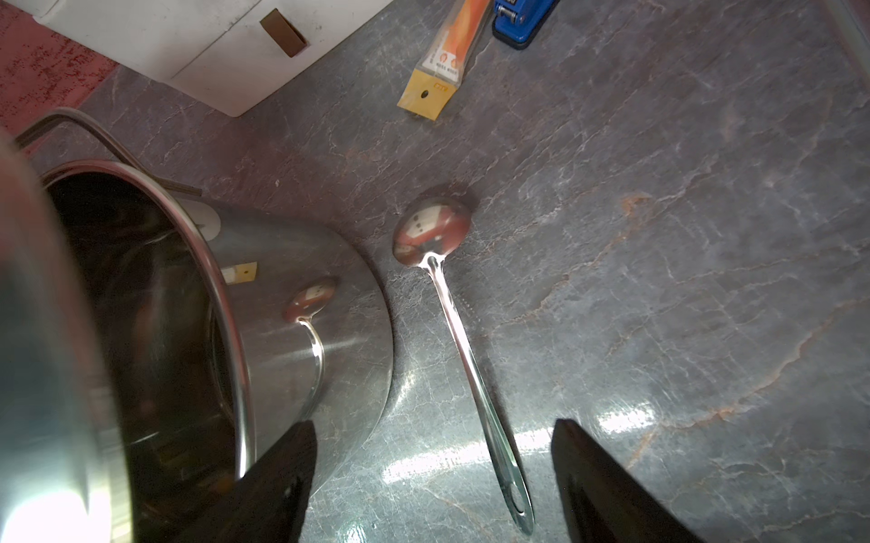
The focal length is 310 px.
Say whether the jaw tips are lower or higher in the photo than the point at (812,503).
Higher.
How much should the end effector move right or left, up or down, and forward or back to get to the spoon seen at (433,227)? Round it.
Right: 0 cm / up: 0 cm / forward: 17 cm.
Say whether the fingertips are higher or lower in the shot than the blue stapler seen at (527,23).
Lower.
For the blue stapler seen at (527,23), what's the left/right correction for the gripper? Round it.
Right: 8 cm.
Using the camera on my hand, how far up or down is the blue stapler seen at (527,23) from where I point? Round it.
Up: 14 cm.
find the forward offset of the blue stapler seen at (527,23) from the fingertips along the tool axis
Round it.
Approximately 24 cm.
